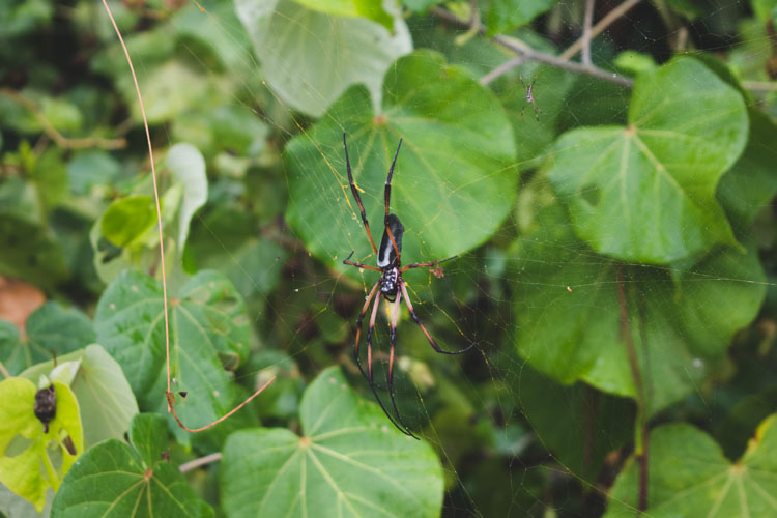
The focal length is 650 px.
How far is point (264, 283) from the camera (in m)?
0.442
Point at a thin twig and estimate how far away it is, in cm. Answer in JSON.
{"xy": [638, 386], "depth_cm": 33.6}
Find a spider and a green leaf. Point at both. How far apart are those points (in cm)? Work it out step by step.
Spider: pixel (389, 291), depth ≈ 33.2 cm
Green leaf: pixel (649, 308), depth ≈ 32.3 cm
Offset across the image ≈ 12.9 cm
Depth offset = 33.2 - 32.3 = 0.9 cm
Distance = √(offset across the image² + depth offset²) = √(12.9² + 0.9²) = 12.9 cm
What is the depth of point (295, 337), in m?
0.421
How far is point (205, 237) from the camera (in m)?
0.467
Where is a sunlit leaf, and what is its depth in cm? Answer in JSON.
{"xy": [423, 174], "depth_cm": 32.1}
